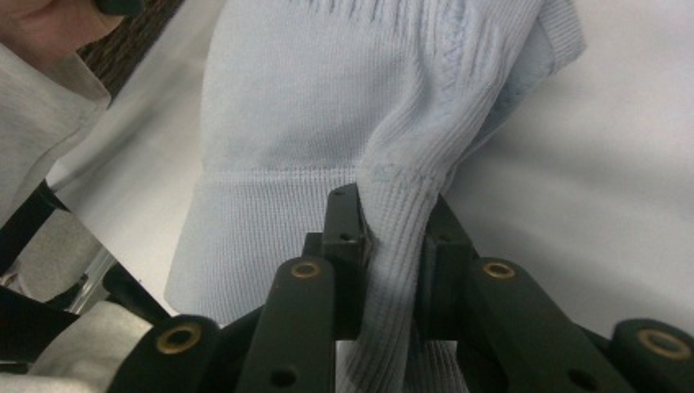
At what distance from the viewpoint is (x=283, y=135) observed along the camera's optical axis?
111 millimetres

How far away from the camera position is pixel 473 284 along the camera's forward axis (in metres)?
0.068

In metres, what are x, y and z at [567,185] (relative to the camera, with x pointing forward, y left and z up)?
(0.139, -0.087, 0.004)

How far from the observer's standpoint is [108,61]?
30.3 cm

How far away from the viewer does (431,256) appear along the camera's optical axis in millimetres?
77

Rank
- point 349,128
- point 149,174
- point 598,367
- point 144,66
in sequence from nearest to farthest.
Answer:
point 598,367 → point 349,128 → point 149,174 → point 144,66

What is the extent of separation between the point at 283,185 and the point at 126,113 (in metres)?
0.260

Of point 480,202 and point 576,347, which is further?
point 480,202

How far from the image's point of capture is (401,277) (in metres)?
0.079

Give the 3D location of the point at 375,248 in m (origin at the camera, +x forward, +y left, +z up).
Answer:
(0.083, -0.007, -0.012)

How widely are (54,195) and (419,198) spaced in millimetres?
345

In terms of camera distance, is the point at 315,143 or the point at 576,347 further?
the point at 315,143

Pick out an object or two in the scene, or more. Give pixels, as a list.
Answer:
- hem band (393, 246)

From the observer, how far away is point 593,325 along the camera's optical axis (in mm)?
120

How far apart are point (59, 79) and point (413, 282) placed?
0.792 feet

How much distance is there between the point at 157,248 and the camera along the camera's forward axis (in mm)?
224

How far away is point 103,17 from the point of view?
198 mm

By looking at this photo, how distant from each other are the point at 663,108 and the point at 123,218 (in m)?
0.305
